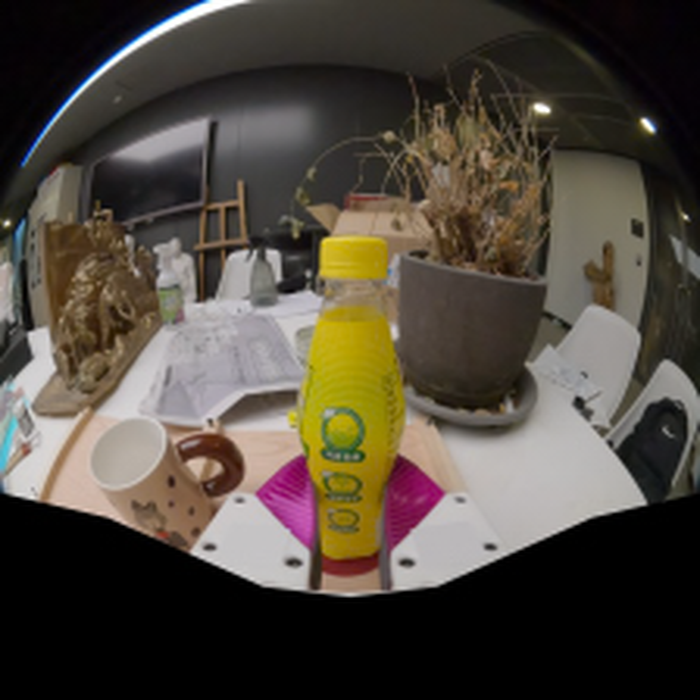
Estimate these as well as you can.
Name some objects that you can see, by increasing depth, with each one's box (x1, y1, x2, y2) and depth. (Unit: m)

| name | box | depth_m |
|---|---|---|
| beige mug | [91, 419, 244, 550] | 0.173 |
| gray plant pot | [400, 253, 547, 409] | 0.302 |
| cardboard box | [306, 197, 431, 322] | 0.592 |
| gray spray bottle | [247, 238, 278, 306] | 0.753 |
| white chair | [216, 247, 281, 300] | 1.575 |
| wooden easel | [194, 181, 250, 300] | 1.987 |

